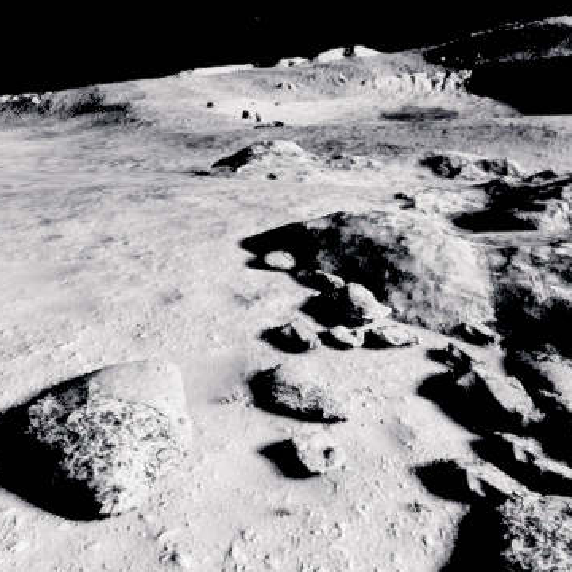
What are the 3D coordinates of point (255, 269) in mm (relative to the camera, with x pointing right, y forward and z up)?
(-561, 9708, 273)

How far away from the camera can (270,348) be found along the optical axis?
21.5 feet

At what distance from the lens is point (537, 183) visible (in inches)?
1045

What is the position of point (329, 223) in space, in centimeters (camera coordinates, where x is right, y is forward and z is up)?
(95, 1101, 128)

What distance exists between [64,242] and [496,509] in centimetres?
908

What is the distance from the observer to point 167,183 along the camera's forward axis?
23703mm

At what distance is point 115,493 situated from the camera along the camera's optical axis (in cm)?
358

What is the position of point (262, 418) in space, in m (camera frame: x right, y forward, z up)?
(-0.23, 5.05, -1.36)

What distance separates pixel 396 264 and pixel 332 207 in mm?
10345

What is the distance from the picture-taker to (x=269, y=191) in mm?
21758

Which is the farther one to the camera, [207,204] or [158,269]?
[207,204]

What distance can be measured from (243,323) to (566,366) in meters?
4.62

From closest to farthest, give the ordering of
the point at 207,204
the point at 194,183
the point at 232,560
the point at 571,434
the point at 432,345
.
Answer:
the point at 232,560 → the point at 571,434 → the point at 432,345 → the point at 207,204 → the point at 194,183

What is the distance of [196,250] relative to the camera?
34.7 feet

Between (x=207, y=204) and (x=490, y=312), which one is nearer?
(x=490, y=312)

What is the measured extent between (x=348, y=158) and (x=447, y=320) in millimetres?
30297

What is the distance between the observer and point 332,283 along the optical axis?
9035 mm

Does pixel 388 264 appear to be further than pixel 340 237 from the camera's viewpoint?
No

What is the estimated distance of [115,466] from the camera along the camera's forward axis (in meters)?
3.74

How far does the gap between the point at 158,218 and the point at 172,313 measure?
6635 millimetres

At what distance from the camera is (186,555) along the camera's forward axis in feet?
11.0

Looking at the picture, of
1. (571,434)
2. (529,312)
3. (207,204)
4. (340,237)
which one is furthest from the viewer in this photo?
(207,204)

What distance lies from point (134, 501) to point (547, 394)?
468cm
